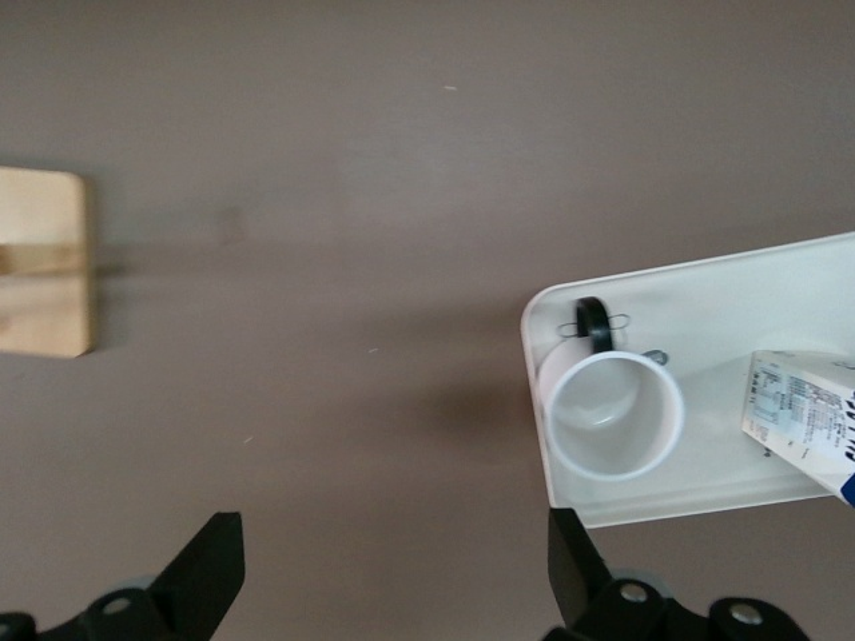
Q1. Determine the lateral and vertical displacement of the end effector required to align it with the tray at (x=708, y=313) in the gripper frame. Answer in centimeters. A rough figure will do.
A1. 24 cm right and 5 cm up

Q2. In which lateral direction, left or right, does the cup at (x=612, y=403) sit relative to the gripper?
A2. Right

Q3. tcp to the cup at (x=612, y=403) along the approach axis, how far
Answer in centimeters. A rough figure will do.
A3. 28 cm

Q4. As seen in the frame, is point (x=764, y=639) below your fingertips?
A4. Yes

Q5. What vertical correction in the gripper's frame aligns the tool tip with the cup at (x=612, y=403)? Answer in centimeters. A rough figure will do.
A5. 3 cm down

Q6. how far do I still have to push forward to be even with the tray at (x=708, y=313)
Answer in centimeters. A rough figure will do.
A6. 27 cm

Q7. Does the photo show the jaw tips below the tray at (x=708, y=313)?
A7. Yes

